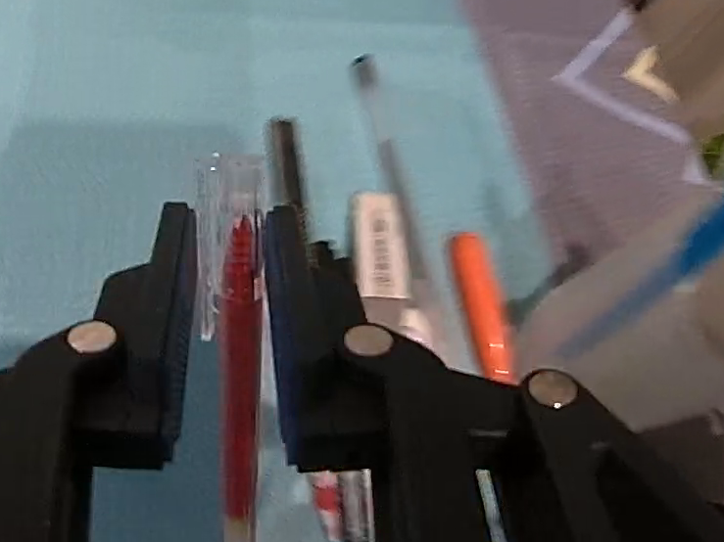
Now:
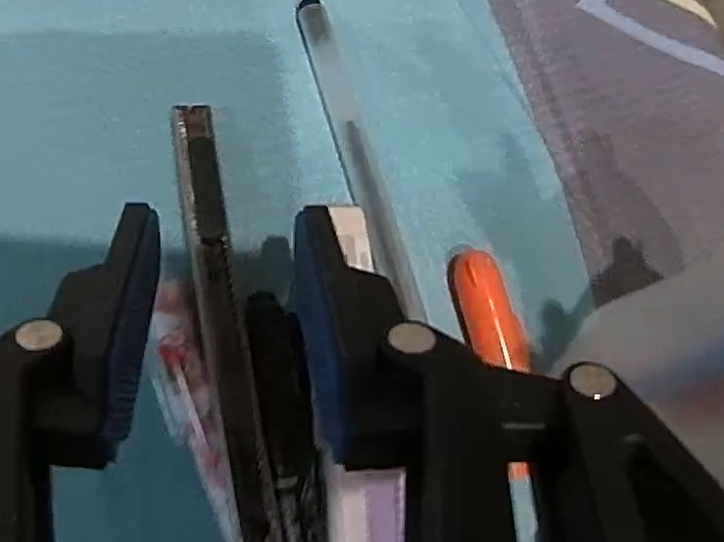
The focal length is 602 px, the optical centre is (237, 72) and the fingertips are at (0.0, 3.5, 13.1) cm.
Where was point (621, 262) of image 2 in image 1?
[575, 259]
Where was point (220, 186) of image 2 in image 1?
[299, 172]
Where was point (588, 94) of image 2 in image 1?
[559, 141]
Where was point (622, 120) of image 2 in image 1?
[584, 163]
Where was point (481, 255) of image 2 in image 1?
[474, 240]
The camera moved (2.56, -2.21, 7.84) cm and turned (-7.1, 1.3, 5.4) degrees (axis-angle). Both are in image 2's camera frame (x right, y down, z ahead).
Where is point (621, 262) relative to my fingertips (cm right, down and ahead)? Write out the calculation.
Match in image 1: (575, 259)
Lens distortion: large, but it mostly cancels out here
With the camera's turn undone = (575, 259) rotated by (7.1, -1.3, -5.4) degrees = (561, 148)
Disparity in y = 148 - 262 = -114 px
Pixels from centre = 148 - 72 = 76 px
Depth = (focal length · move down - pixels from centre · move ahead) / disparity = (602 · (-2.21) - 76 · 7.84) / (-114) = (-1330.42 - 595.84) / (-114) = -1926.26 / (-114) = 16.9 cm
Right of the camera ≈ 13.2 cm
Down from the camera ≈ 6.6 cm
Offset = (right, down, depth) - fingertips = (13.2, 6.6, 16.9) - (0.0, 3.5, 13.1) = (13.2, 3.1, 3.8) cm
If I closed now, would that point be between the fingertips? no
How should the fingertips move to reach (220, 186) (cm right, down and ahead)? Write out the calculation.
Match in image 1: (299, 172)
Lens distortion: small
With the camera's turn undone = (299, 172) rotated by (7.1, -1.3, -5.4) degrees = (290, 91)
Disparity in y = 91 - 186 = -95 px
Pixels from centre = 91 - 72 = 19 px
Depth = (focal length · move down - pixels from centre · move ahead) / disparity = (602 · (-2.21) - 19 · 7.84) / (-95) = (-1330.42 - 148.96) / (-95) = -1479.38 / (-95) = 15.6 cm
Right of the camera = (x - centre x) · depth / focal length = (220 - 237) · 15.6 / 602 = -0.4 cm
Down from the camera = (y - centre y) · depth / focal length = (186 - 72) · 15.6 / 602 = 3.0 cm
Offset = (right, down, depth) - fingertips = (-0.4, 3.0, 15.6) - (0.0, 3.5, 13.1) = (-0.4, -0.5, 2.5) cm
If I closed now, would that point be between the fingertips? no
